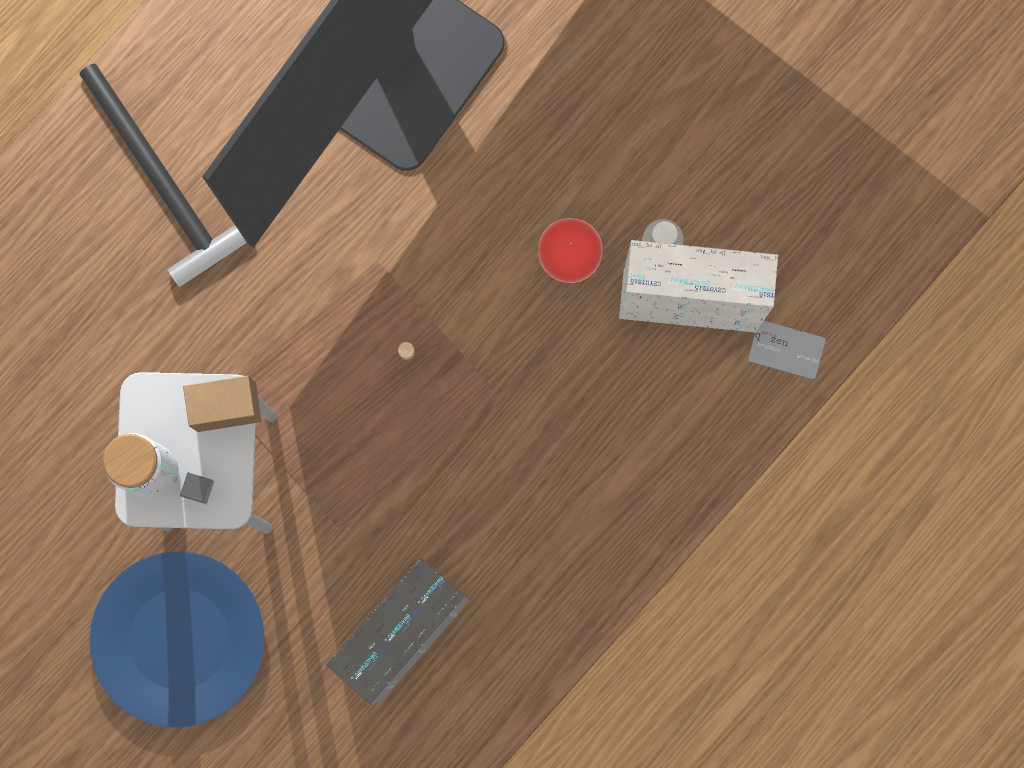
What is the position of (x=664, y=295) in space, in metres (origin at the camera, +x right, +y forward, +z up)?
(0.175, 2.585, 0.102)

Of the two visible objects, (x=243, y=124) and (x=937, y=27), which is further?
(x=937, y=27)

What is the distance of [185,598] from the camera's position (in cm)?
275.1

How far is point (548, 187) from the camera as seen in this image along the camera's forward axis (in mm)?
2813

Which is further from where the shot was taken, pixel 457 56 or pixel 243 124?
pixel 457 56

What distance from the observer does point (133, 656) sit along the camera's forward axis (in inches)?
107.98

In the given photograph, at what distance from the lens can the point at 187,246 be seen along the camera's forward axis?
9.211 ft

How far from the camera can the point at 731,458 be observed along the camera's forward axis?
277.1 cm

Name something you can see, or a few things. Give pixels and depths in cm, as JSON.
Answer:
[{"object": "hammer", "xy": [163, 185], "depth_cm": 279.1}, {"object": "block", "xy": [197, 488], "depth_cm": 246.2}]

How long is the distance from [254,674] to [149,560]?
189mm

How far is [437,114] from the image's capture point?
281.5 cm

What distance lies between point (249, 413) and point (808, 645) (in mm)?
1503

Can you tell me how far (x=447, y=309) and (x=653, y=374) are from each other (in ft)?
0.879

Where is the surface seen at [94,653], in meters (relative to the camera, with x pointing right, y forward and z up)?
(-0.506, 2.727, -0.327)

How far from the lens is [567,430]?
109.31 inches

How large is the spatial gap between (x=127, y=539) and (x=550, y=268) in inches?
24.28

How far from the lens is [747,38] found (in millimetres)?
2835
